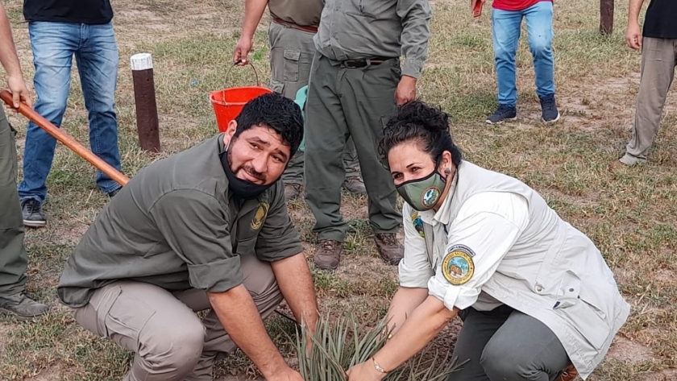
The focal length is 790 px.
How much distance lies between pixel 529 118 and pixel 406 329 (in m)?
4.54

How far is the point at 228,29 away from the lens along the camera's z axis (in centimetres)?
1005

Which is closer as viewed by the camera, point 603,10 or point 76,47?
point 76,47

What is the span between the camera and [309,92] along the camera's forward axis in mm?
4250

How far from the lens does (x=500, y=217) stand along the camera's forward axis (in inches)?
103

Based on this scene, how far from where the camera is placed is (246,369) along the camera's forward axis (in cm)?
325

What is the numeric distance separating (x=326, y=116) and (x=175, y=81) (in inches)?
142

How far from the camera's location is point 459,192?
2703 millimetres

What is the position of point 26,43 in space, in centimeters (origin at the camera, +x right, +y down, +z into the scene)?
(-354, -167, 890)

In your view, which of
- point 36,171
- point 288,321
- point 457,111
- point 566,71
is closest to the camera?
point 288,321

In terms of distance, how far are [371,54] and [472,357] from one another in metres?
1.73

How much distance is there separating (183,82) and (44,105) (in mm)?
2922

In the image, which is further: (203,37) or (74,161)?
(203,37)

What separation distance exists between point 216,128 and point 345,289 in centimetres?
274

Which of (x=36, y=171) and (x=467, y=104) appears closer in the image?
(x=36, y=171)

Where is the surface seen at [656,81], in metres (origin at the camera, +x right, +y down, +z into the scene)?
(2.20, -0.75, 5.43)

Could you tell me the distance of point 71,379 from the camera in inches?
124

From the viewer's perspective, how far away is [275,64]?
5016mm

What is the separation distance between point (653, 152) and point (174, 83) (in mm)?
4240

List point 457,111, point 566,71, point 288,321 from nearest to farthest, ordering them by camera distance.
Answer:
point 288,321 → point 457,111 → point 566,71

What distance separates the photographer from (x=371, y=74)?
4.11 meters

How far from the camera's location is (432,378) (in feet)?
9.18

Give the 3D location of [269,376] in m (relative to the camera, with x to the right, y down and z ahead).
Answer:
(-0.24, 0.66, 2.77)
